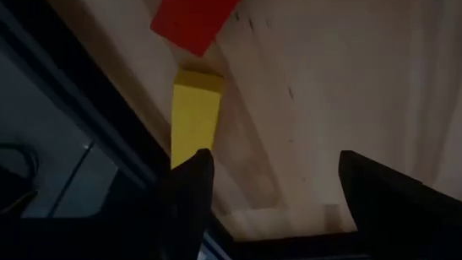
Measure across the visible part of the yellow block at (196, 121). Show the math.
Actual size ~ 2.4 cm
Opposite edges: (171, 117), (216, 125)
Size in pixels = sqrt((216 - 171)**2 + (125 - 117)**2) = 46 px
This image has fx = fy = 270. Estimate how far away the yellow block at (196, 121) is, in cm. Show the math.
Distance from the camera = focal length * actual size / size in pixels = 270 * 2.4 / 46 = 14.1 cm
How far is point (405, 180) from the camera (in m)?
0.08
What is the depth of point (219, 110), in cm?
14.3
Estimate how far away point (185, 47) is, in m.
0.12
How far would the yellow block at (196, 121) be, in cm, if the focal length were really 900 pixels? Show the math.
Distance from the camera = focal length * actual size / size in pixels = 900 * 2.4 / 46 = 47.0 cm
